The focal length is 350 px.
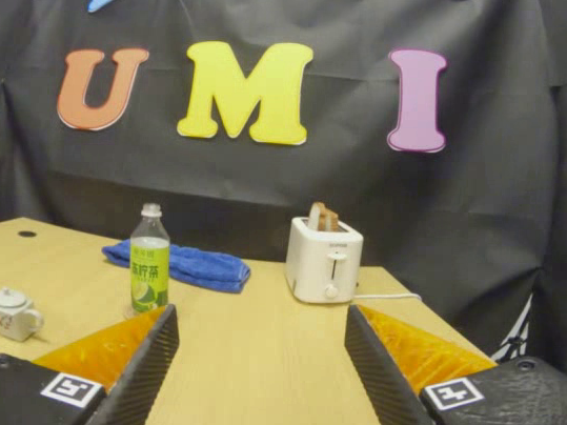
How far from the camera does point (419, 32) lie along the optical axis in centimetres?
73.1

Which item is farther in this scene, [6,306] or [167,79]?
[167,79]

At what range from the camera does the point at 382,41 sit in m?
0.76

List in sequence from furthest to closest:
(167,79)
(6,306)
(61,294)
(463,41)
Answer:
1. (167,79)
2. (463,41)
3. (61,294)
4. (6,306)

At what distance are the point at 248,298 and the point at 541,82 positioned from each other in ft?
3.19

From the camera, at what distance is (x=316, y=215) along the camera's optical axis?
72.5 cm

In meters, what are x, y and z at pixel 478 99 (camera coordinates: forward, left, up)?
(0.715, -0.508, 0.306)

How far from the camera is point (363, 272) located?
32.67 inches

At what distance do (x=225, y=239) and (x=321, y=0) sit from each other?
820mm

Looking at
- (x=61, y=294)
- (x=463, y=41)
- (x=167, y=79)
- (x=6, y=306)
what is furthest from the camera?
(x=167, y=79)

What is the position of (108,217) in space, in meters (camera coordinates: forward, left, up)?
(0.936, 0.532, -0.033)

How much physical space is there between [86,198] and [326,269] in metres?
0.78

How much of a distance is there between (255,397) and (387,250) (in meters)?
0.60

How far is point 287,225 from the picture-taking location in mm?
865

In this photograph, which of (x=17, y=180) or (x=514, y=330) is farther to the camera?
(x=17, y=180)

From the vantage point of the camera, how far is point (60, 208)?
0.96 m

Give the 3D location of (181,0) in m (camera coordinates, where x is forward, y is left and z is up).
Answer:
(0.838, 0.328, 0.759)

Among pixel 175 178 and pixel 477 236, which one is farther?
pixel 175 178

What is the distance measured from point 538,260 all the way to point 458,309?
0.27 metres

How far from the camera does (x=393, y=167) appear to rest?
0.79 metres

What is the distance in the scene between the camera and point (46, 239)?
0.79 m

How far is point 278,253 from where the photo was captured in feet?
2.93

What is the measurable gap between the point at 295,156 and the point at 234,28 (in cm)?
46.4
